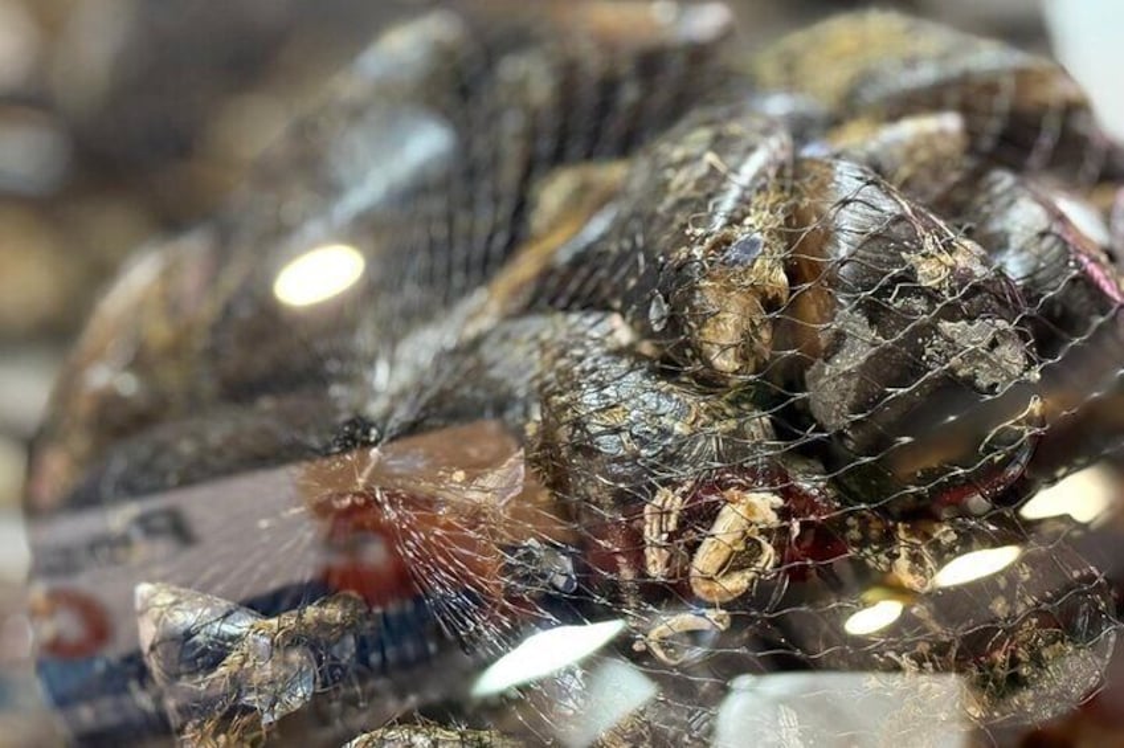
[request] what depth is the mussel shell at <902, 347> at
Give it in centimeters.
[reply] 26.8 centimeters
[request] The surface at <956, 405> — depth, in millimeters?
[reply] 270 millimeters
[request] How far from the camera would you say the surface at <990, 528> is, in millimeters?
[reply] 276 millimeters
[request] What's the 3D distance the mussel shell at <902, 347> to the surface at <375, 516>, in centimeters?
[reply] 8.8 centimeters
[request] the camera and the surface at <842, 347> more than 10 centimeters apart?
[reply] yes
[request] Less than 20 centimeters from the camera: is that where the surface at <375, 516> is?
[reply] no
